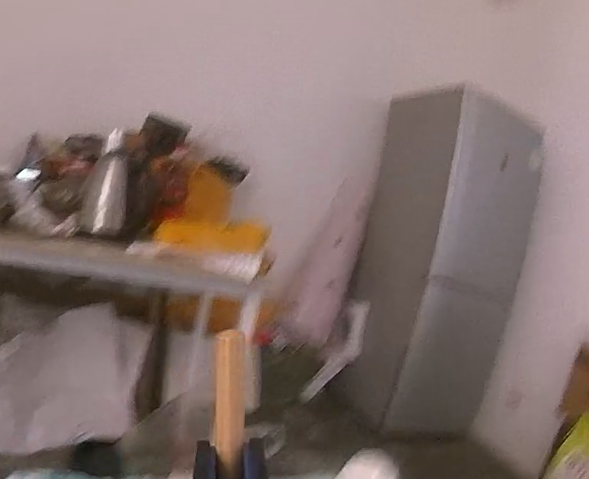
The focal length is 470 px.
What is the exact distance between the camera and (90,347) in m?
1.372

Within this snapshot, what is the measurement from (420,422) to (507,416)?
50.6 cm

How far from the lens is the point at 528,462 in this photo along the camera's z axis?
6.232ft

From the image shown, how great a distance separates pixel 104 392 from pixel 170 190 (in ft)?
2.267

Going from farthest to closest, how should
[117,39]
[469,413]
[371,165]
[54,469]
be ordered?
[371,165], [469,413], [117,39], [54,469]

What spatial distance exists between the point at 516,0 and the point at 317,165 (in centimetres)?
185.5

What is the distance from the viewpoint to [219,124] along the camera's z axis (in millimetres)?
2190

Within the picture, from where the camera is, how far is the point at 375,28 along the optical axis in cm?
244.1

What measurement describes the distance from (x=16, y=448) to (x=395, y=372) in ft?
5.159

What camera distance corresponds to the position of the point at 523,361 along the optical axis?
2117 millimetres

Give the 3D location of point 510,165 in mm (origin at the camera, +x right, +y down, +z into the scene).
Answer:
(1028, -391, 2064)

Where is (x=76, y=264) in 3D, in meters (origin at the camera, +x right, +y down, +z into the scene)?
(-0.428, 0.037, 0.862)

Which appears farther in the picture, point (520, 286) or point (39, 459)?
point (520, 286)

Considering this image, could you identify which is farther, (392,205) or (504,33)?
(504,33)

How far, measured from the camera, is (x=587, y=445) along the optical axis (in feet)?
4.184

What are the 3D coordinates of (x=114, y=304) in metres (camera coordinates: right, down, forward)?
(-0.671, 0.232, 1.662)

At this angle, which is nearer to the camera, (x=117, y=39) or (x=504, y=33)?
(x=117, y=39)

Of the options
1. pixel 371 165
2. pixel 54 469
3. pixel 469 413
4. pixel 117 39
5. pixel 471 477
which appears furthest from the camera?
pixel 371 165

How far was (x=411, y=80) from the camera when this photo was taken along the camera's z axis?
2.534 m

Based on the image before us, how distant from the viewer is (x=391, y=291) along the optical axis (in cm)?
217.6

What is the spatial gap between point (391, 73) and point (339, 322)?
1399mm

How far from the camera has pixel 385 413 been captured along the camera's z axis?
1998 millimetres

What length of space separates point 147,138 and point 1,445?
4.036 feet
